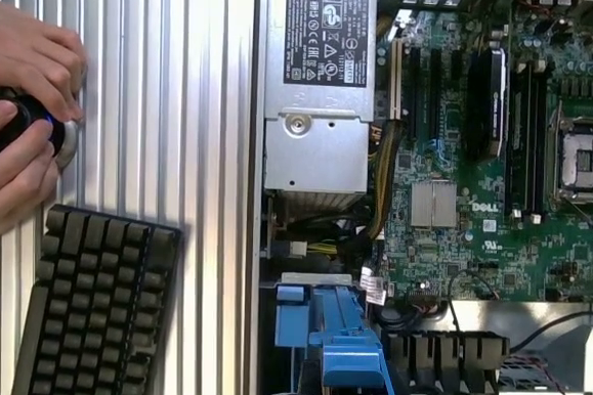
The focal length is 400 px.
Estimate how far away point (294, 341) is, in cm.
25.7
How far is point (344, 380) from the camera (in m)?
0.118
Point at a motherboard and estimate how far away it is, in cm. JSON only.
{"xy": [519, 181], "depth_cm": 37.9}
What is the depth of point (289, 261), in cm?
31.4
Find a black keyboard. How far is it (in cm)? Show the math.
Pixel: (106, 270)
Edges: (21, 346), (148, 372)
Apparent size = √((148 − 21)² + (372 − 346)²) = 130 px
Real size ≈ 12.0 cm
Depth = focal length × real size / apparent size = 400 × 12.0 / 130 = 36.9 cm
